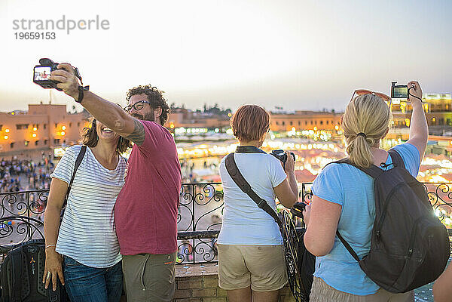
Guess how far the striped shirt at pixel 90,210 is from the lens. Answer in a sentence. By my estimate, the striped shirt at pixel 90,210 is 6.9 ft from the camera.
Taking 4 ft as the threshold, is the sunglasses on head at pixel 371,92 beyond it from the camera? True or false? True.
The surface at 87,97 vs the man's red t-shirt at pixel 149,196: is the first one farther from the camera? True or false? False.
